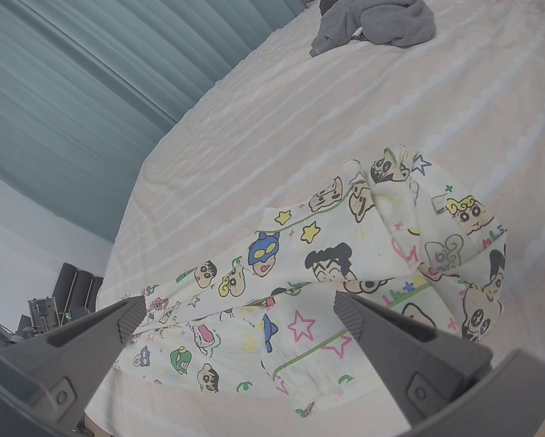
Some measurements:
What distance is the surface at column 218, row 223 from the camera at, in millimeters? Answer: Approximately 359 millimeters.
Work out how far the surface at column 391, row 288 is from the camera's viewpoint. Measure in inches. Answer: Approximately 5.5 inches.
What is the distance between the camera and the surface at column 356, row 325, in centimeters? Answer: Approximately 8.2 centimeters.
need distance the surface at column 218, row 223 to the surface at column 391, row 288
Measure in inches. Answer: Approximately 11.5 inches.
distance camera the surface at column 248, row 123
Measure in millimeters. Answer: Approximately 479 millimeters.
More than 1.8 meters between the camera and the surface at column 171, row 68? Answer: Nope.
